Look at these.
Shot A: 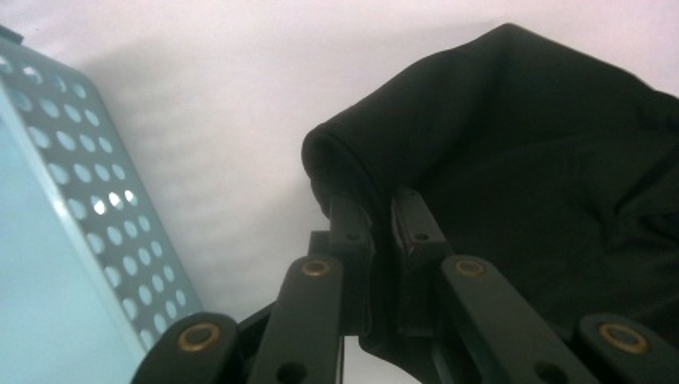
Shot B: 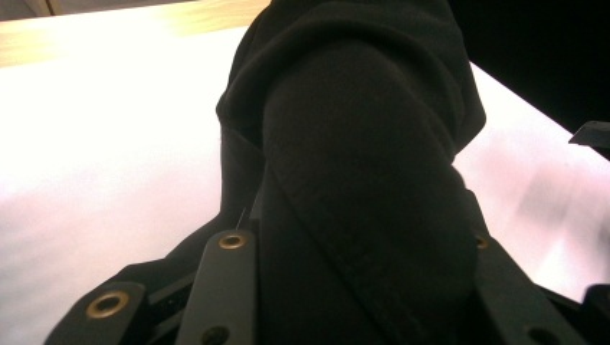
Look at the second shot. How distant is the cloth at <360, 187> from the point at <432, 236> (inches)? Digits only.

0.7

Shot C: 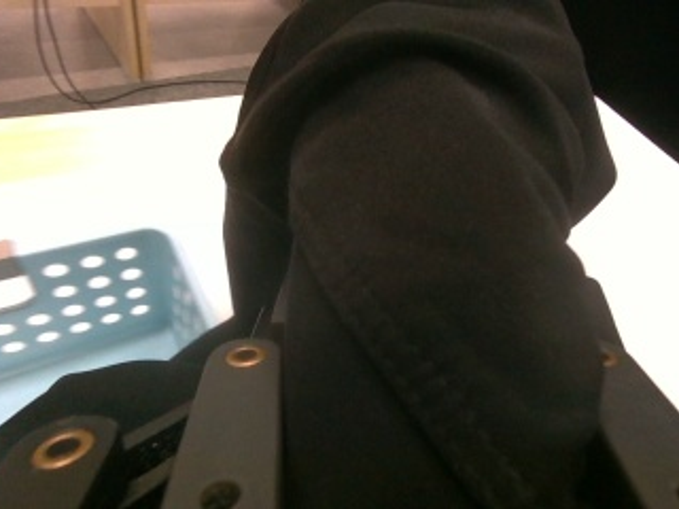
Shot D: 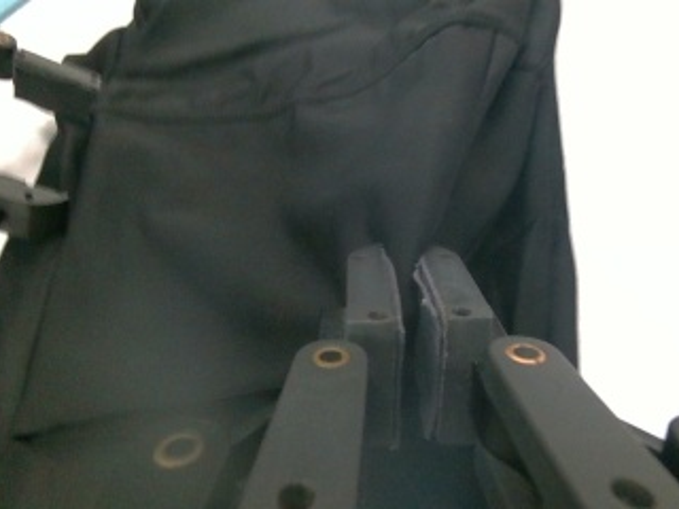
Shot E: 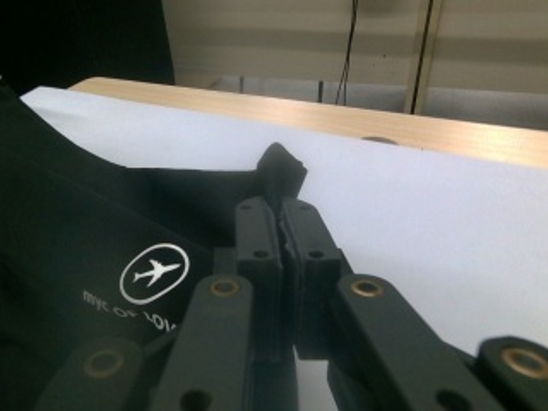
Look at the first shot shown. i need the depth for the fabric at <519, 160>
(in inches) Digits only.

7.4

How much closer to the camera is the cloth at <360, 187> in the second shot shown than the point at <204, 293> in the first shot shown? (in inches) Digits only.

5.7

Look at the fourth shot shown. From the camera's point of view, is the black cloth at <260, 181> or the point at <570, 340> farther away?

black cloth at <260, 181>

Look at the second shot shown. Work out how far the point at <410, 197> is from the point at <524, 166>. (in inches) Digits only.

15.7

